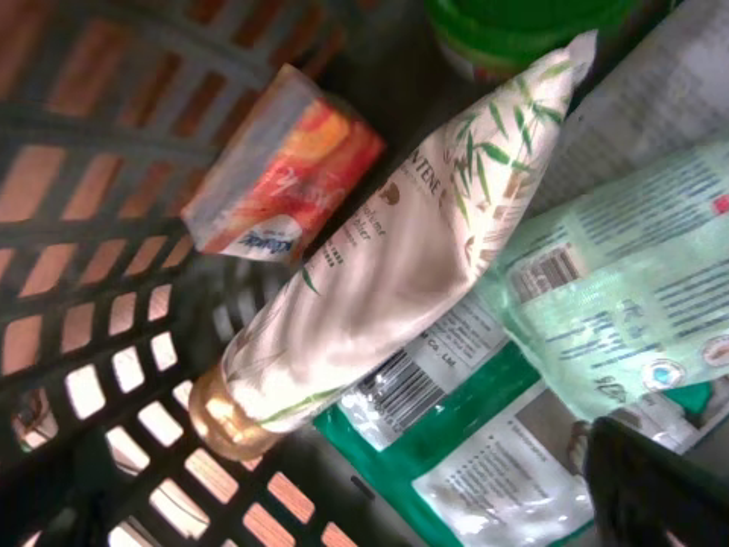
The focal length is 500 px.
(1) depth from camera for the spot at (336, 50)
[1] 136 millimeters
[2] 197 millimeters
Solution: 2
(2) Depth reading at the spot at (204, 447)?
[1] 1332 millimeters
[2] 222 millimeters
[3] 404 millimeters
[4] 733 millimeters
Solution: 2
(3) Determine whether the spot at (462, 164) is positioned at a distance of less than 300 millimeters from the camera.
[1] No
[2] Yes
Solution: 2
